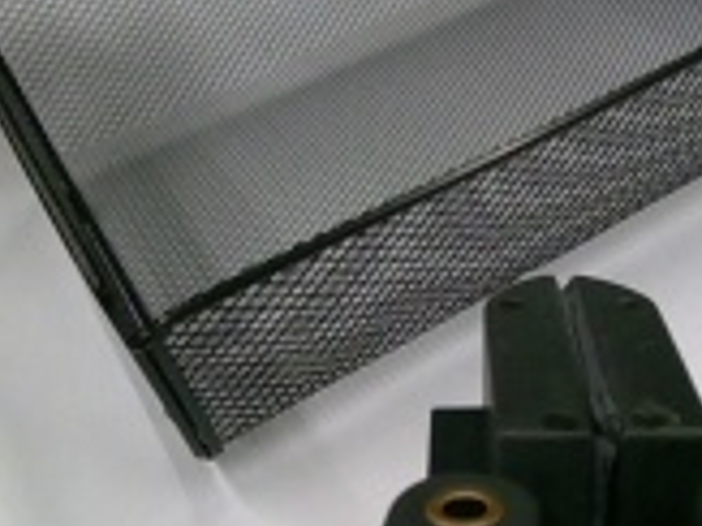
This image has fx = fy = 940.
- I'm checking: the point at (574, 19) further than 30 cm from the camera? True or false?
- True.
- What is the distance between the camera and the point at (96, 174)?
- I'd say 37.0 cm.
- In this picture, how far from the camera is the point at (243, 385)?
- I'd say 24.1 cm.
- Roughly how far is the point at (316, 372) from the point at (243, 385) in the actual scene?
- I'd say 2.2 cm.
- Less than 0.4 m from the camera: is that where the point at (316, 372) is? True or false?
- True.
